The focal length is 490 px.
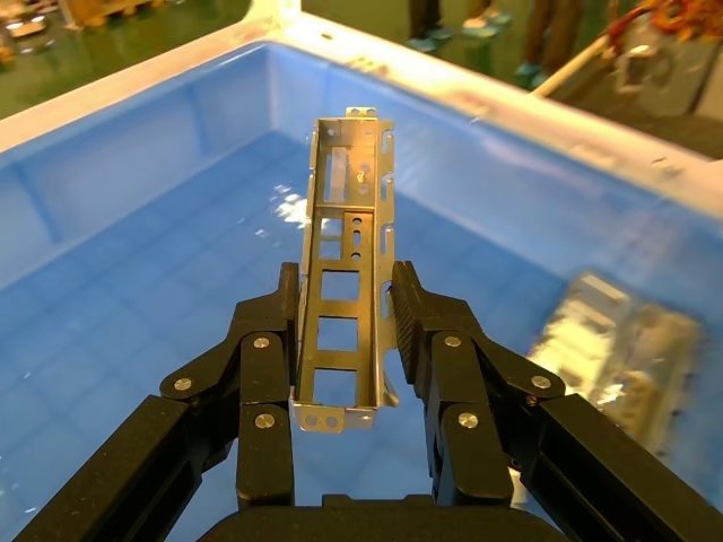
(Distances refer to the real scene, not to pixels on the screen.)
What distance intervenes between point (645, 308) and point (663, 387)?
5.1 cm

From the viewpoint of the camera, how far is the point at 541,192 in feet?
0.997

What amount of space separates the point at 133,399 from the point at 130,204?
145 millimetres

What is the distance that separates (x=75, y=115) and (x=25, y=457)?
10.50 inches

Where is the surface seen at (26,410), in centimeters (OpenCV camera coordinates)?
(-16.5, 6.9, 22.6)

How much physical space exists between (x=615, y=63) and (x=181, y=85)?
1.224m

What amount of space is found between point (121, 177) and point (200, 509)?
21.2 cm

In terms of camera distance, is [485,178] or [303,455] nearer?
[303,455]

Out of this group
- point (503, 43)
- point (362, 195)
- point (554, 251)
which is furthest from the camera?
point (503, 43)

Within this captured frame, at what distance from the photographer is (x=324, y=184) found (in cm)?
19.0

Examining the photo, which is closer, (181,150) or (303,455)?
(303,455)

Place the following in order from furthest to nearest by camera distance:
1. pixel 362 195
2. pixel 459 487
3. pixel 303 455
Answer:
pixel 303 455, pixel 362 195, pixel 459 487

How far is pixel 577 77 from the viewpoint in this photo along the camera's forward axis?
1261mm

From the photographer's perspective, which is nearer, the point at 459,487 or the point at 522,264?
the point at 459,487

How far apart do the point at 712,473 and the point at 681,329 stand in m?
0.112

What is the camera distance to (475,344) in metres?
0.125

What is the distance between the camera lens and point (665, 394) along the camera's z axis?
0.819ft

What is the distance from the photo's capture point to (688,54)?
107.1 centimetres

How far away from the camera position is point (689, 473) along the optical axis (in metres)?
0.199

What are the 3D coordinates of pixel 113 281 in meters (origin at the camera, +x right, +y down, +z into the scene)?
(-0.150, 0.006, 0.284)

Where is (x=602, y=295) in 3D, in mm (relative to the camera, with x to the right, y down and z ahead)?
(136, 14, 291)

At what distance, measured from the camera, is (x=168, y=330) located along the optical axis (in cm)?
26.5

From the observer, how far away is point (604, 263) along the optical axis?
0.301m
